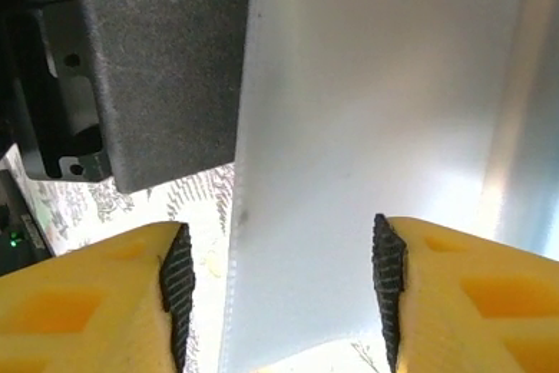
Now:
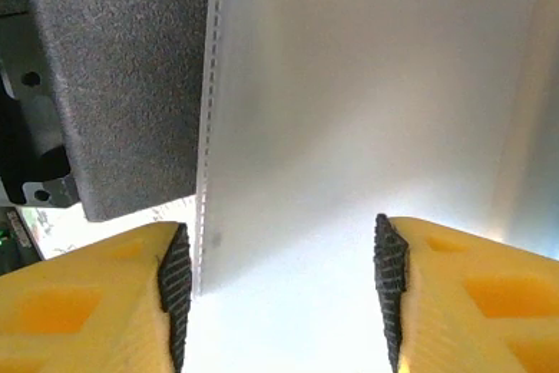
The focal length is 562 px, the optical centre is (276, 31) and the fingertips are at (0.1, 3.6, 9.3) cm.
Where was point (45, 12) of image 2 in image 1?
out of view
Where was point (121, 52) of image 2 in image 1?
[156, 33]
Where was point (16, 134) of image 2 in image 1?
[55, 112]
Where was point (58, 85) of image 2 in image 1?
[98, 63]
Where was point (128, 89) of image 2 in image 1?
[161, 68]
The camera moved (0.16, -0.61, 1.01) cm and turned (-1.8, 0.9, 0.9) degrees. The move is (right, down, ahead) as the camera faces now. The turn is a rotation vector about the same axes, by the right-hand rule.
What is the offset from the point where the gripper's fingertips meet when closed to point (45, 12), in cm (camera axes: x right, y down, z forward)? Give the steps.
Match in image 1: out of view, so can't triangulate
Estimated depth ~ 8.0 cm
Right of the camera = (x - centre x) * depth / focal length = (45 - 276) * 8.0 / 562 = -3.3 cm
Down from the camera = (y - centre y) * depth / focal length = (12 - 31) * 8.0 / 562 = -0.3 cm
From the fingertips = (right, down, depth) - fingertips = (-3.3, -0.3, 8.0) - (0.1, 3.6, 9.3) = (-3.4, -3.9, -1.3) cm
Would closing now pinch that exact spot? no
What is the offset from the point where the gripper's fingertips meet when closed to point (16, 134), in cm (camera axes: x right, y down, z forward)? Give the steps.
Match in image 1: (55, 112)
Lens distortion: small
With the camera's turn undone = (55, 112) rotated by (1.8, -0.9, -0.9) degrees = (47, 98)
Disparity in y = 98 - 134 = -36 px
Pixels from centre = 98 - 31 = 67 px
Depth = (focal length * move down - pixels from centre * move ahead) / disparity = (562 * (-0.61) - 67 * 1.01) / (-36) = (-342.82 - 67.67) / (-36) = -410.49 / (-36) = 11.4 cm
Right of the camera = (x - centre x) * depth / focal length = (16 - 276) * 11.4 / 562 = -5.3 cm
Down from the camera = (y - centre y) * depth / focal length = (134 - 31) * 11.4 / 562 = 2.1 cm
From the fingertips = (right, down, depth) - fingertips = (-5.3, 2.1, 11.4) - (0.1, 3.6, 9.3) = (-5.4, -1.5, 2.1) cm
Would closing now pinch that exact spot? no
